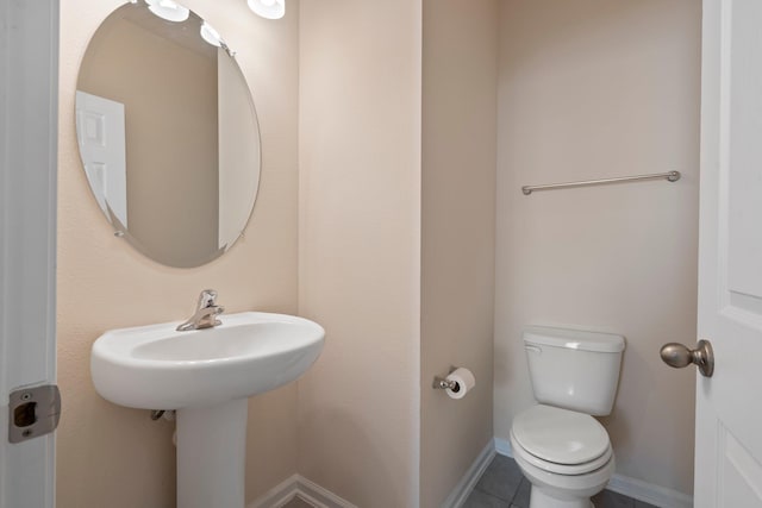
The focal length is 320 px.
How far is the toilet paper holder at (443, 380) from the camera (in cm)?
124.0
